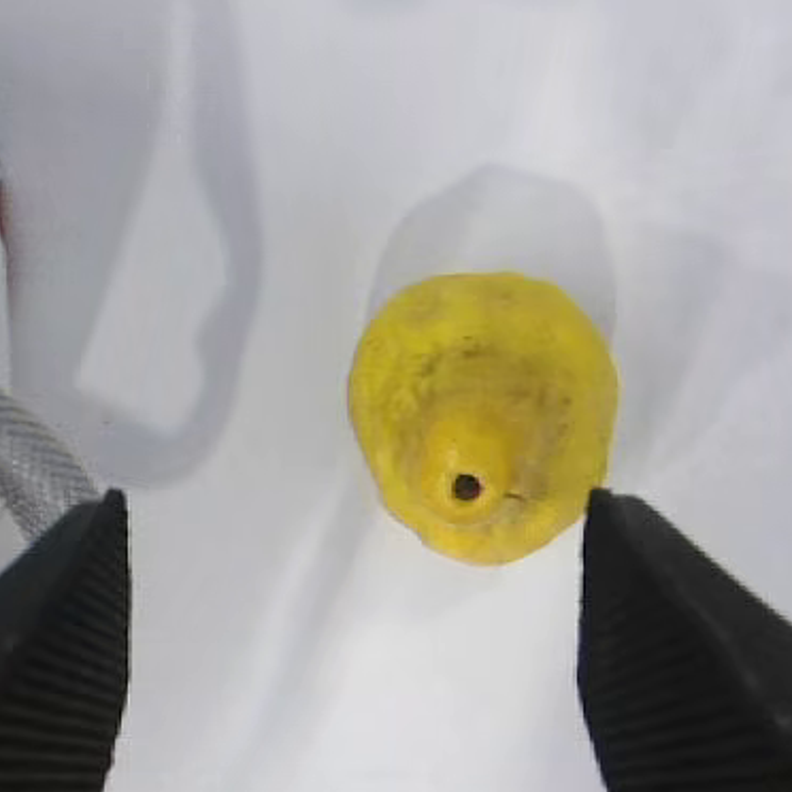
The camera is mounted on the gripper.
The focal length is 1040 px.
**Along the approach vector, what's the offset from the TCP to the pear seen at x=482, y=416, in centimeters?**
approx. 9.3 cm

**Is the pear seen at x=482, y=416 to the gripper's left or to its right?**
right

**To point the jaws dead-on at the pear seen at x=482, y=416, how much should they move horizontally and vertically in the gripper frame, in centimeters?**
right 3.0 cm / down 3.0 cm

